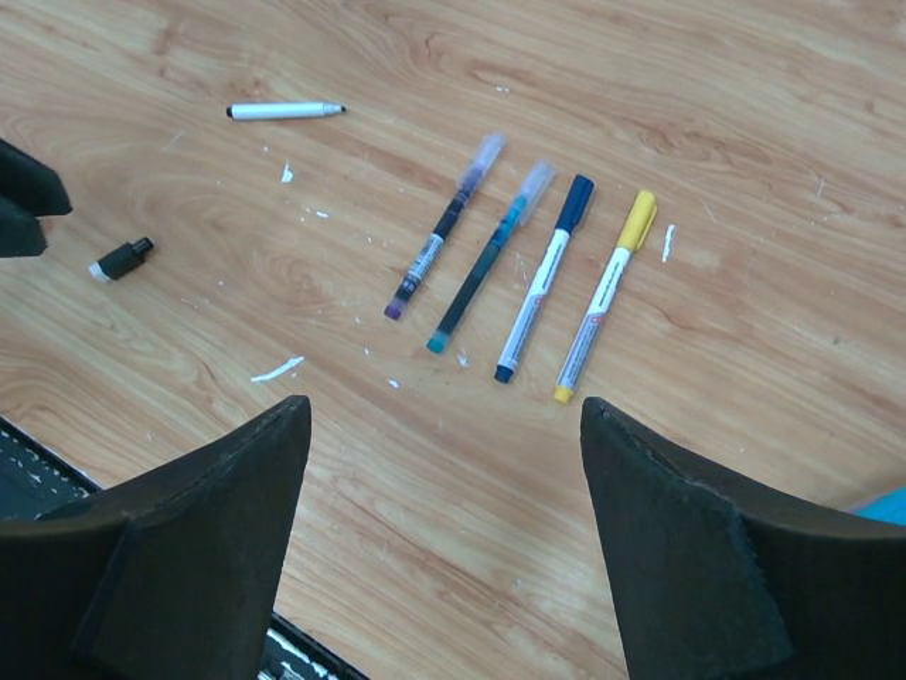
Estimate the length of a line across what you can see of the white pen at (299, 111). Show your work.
Real span: about 8.4 cm
Endpoints: (227, 111), (344, 111)
Apparent span = 344 - 227 = 117 px
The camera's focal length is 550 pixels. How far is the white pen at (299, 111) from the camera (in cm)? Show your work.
Distance = focal length * real span / apparent span = 550 * 8.4 / 117 = 39.5 cm
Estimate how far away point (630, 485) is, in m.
0.109
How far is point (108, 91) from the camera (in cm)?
41.1
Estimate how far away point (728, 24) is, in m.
0.380
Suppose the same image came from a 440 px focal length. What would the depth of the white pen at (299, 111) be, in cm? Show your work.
Distance = focal length * real span / apparent span = 440 * 8.4 / 117 = 31.6 cm
